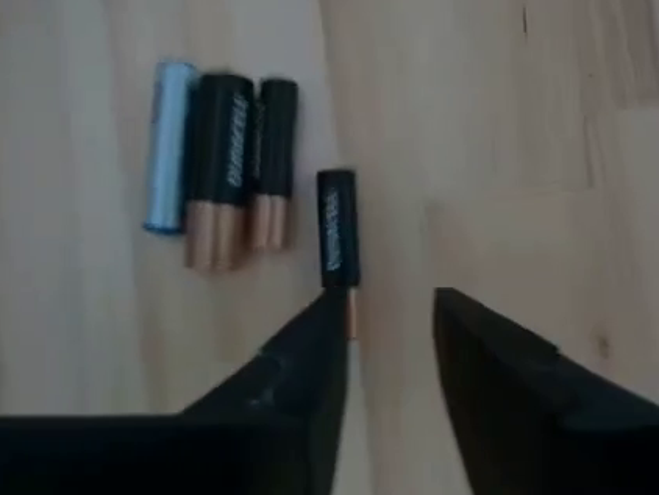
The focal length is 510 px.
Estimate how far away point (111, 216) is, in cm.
13.2
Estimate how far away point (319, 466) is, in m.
0.067
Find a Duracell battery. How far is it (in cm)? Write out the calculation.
Pixel: (280, 92)
Edges: (268, 248), (279, 79)
Span in pixels = √((279 − 268)² + (248 − 79)²) = 169 px
True span ≈ 4.2 cm
Distance = focal length × true span / span in pixels = 510 × 4.2 / 169 = 12.7 cm
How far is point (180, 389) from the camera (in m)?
0.131
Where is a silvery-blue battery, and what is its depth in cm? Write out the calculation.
Pixel: (175, 72)
Edges: (162, 232), (178, 61)
Span in pixels = √((178 − 162)² + (232 − 61)²) = 172 px
True span ≈ 4.3 cm
Distance = focal length × true span / span in pixels = 510 × 4.3 / 172 = 12.8 cm
